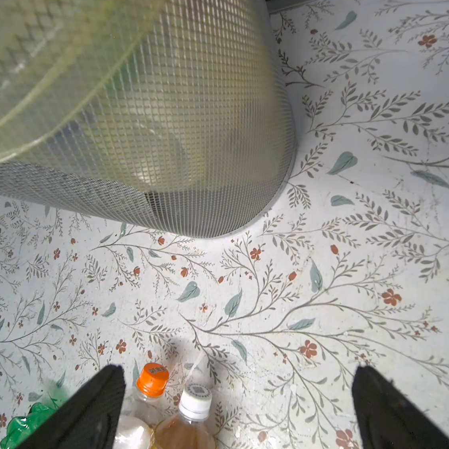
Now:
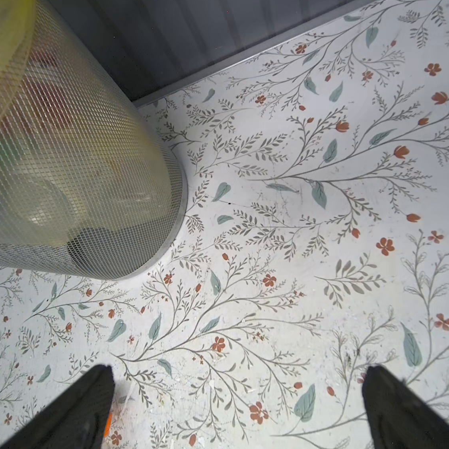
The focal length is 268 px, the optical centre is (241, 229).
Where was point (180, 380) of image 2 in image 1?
[256, 371]
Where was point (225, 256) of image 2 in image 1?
[334, 249]
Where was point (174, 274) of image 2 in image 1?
[264, 250]
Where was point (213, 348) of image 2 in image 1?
[301, 351]
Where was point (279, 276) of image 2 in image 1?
[406, 296]
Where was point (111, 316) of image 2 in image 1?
[183, 274]
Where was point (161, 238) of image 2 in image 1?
[259, 206]
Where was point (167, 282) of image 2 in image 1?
[253, 258]
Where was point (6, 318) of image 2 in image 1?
[73, 240]
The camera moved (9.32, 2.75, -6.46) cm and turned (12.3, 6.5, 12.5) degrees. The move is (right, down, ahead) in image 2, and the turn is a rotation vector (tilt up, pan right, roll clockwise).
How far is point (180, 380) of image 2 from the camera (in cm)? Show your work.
Same point in image 1: (256, 371)
Lens distortion: small, but non-square pixels can throw off triangulation
Depth by eye ≈ 31.1 cm
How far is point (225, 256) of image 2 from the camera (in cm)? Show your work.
Same point in image 1: (334, 249)
Lens distortion: small
Corrected for the turn = (334, 249) rotated by (-12.3, -6.5, -12.5) degrees = (312, 289)
Shift in x = 312 - 225 = 87 px
Pixels from centre = 312 - 241 = 71 px
Depth = (focal length · move right - pixels from centre · move ahead) / shift = (268 · 9.32 - 71 · (-6.46)) / 87 = (2497.76 - (-458.66)) / 87 = 2956.42 / 87 = 34.0 cm
